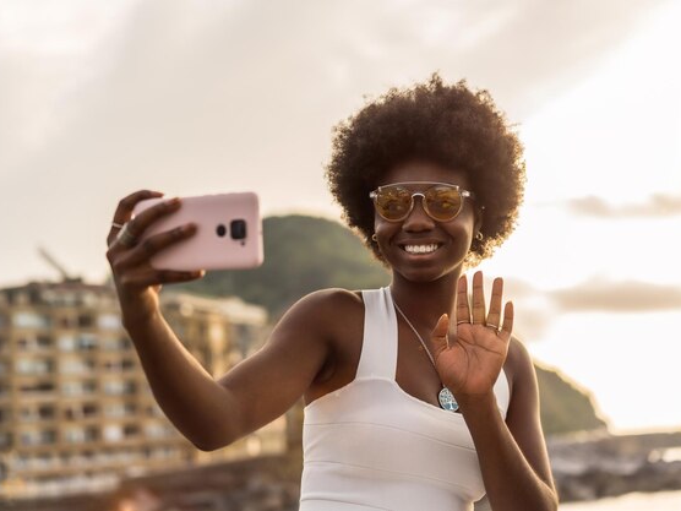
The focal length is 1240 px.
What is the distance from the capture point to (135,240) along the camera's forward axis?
2.24 metres

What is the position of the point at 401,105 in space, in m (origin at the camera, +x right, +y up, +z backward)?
(0.17, 0.43, -3.56)

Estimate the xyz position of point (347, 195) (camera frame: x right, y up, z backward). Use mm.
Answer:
(20, 176, -3656)

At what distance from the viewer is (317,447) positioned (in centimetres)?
302

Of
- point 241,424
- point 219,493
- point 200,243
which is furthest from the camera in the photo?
point 219,493

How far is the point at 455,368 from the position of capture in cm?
278

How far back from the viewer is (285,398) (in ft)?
9.39

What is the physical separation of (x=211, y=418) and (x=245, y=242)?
1.81 feet

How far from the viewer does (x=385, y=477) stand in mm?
2958

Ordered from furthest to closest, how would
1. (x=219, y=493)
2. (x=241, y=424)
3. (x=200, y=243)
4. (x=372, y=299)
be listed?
(x=219, y=493)
(x=372, y=299)
(x=241, y=424)
(x=200, y=243)

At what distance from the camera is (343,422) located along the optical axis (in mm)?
2957

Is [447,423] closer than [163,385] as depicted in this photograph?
No

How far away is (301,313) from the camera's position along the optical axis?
300cm

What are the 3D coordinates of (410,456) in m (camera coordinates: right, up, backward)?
(0.17, -0.48, -2.95)

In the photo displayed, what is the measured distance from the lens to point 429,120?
3.43 m

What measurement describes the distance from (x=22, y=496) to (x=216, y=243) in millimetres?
71303

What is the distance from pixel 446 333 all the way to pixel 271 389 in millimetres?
419

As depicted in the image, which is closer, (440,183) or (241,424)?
(241,424)

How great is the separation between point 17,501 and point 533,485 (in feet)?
229

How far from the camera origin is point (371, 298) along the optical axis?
3198 mm

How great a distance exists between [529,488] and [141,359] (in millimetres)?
1031

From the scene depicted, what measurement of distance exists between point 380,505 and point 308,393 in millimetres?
331
